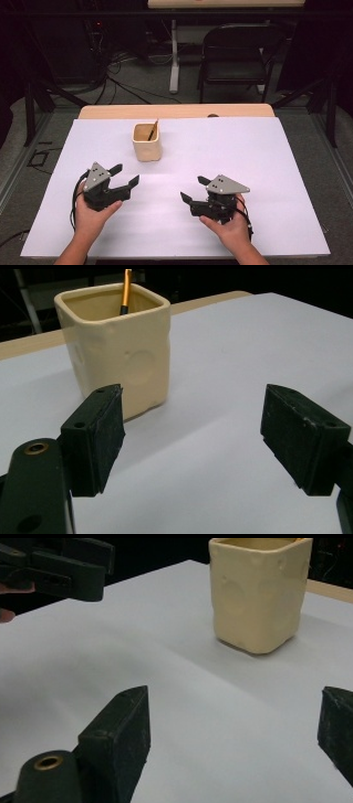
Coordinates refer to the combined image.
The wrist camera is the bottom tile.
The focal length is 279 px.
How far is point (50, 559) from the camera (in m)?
0.16
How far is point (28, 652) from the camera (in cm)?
33.9
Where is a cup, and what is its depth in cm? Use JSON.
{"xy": [258, 592], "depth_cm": 25.0}
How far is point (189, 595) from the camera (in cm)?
44.8
